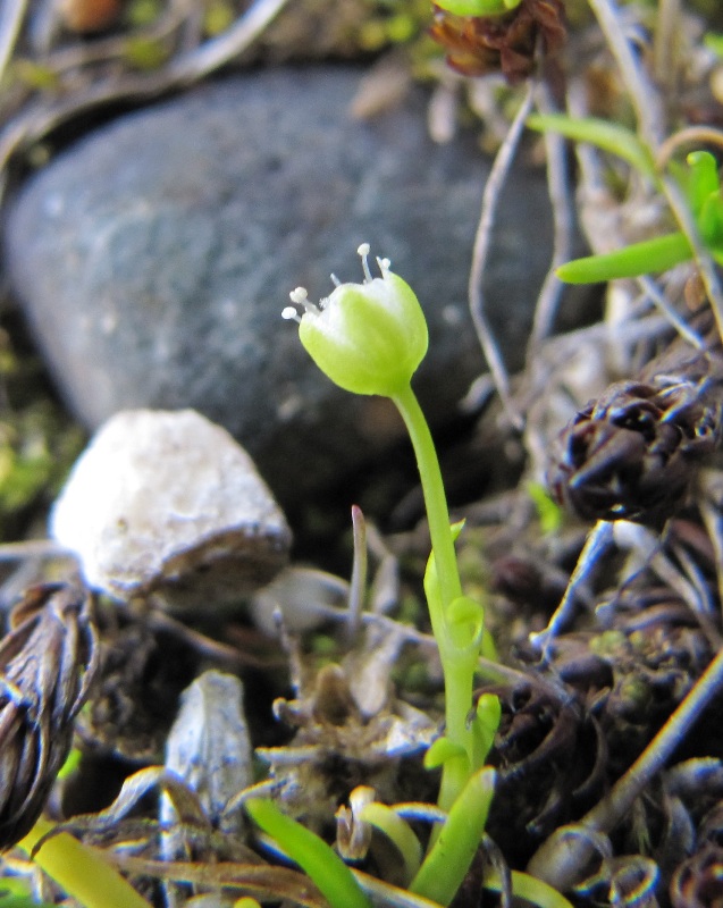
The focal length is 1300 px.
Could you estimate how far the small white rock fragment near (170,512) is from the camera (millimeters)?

About 33 millimeters.

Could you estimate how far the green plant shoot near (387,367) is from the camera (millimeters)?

About 26 millimeters.

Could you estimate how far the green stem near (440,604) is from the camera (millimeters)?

About 26 millimeters.

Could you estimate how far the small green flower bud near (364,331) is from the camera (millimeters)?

About 25 millimeters.

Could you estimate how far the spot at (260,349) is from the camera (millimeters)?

About 37 millimeters.

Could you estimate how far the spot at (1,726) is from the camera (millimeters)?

About 27 millimeters.

